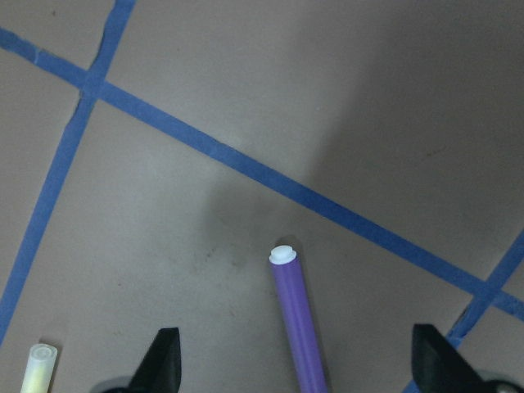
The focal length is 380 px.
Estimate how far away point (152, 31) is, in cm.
19.1
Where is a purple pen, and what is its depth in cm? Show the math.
Pixel: (284, 261)
Edge pixels: (285, 323), (311, 317)
Size in pixels = sqrt((311 - 285)^2 + (323 - 317)^2) = 27 px
Actual size: about 1.5 cm
Depth = focal length * actual size / size in pixels = 380 * 1.5 / 27 = 21.1 cm
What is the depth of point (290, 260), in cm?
20.1
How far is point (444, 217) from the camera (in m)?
0.20
